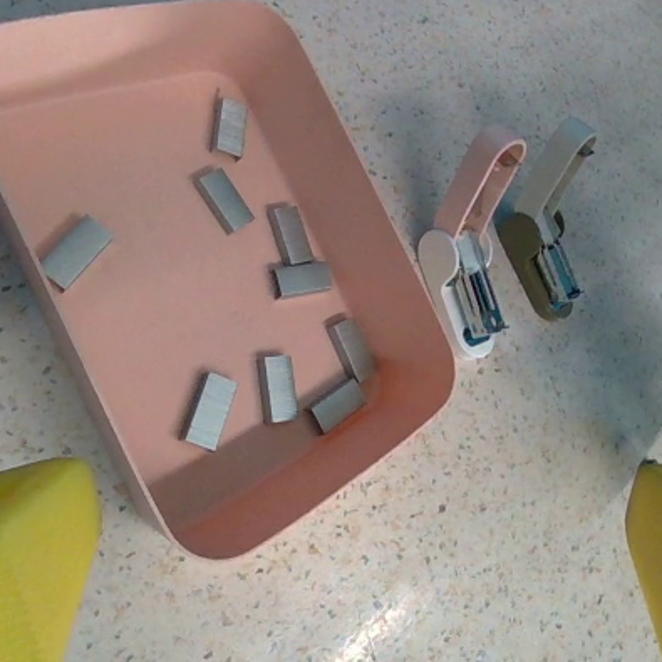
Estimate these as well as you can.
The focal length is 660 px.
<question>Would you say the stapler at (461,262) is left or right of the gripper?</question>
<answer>right</answer>
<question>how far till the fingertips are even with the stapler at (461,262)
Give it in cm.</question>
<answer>21.0 cm</answer>
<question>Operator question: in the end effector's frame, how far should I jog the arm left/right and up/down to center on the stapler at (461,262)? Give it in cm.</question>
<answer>4.7 cm right, 7.0 cm down</answer>
